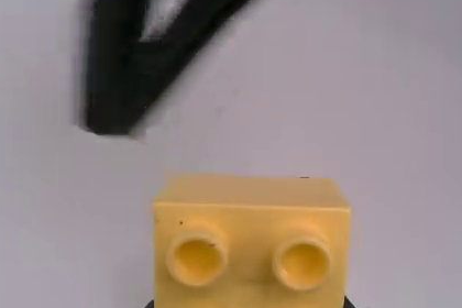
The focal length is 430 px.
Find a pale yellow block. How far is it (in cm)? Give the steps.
Pixel: (252, 248)
Endpoints: (155, 287), (344, 293)
Apparent size = √((344 - 155)² + (293 - 287)²) = 189 px
Physical size ≈ 3.4 cm
Depth = focal length × physical size / apparent size = 430 × 3.4 / 189 = 7.7 cm
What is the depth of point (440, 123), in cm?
33.8
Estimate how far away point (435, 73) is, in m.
0.362
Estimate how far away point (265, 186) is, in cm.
8.6
